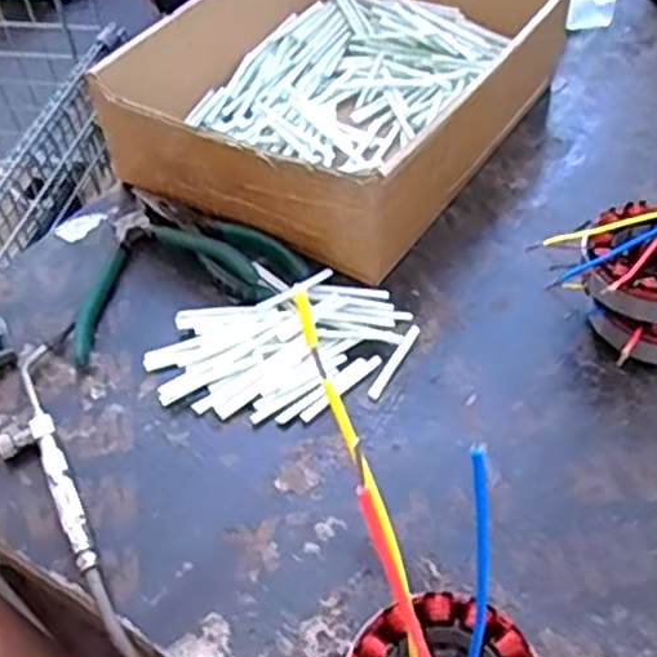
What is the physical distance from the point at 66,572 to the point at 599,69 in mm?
615

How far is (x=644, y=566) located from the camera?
403mm

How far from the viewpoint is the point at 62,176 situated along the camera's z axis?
112.6 centimetres

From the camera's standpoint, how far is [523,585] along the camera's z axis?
40.2 centimetres

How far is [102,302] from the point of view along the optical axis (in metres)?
0.553

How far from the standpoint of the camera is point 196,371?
50.0 centimetres

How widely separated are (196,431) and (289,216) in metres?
0.160

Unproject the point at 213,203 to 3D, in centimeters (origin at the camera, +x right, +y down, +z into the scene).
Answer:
(-8.2, -8.9, 58.4)

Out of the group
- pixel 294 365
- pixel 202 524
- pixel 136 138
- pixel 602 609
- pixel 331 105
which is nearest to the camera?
pixel 602 609

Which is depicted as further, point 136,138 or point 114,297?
point 136,138

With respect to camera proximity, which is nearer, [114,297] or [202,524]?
[202,524]

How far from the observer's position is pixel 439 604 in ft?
1.203

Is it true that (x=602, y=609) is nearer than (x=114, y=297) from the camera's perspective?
Yes

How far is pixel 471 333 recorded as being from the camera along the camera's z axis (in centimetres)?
51.9

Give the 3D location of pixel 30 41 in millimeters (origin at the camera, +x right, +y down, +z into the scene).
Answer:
(-478, -459, 1337)

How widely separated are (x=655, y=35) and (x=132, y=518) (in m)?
0.649

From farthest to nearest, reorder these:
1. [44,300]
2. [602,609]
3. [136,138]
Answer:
[136,138]
[44,300]
[602,609]

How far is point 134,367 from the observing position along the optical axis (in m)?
0.512

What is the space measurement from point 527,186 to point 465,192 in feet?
0.163

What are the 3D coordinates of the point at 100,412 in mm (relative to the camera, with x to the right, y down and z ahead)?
(-137, 51, 491)

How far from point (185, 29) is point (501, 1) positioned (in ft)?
0.898

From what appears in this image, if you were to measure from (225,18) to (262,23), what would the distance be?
0.047 m

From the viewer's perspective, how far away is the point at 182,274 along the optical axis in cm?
56.1
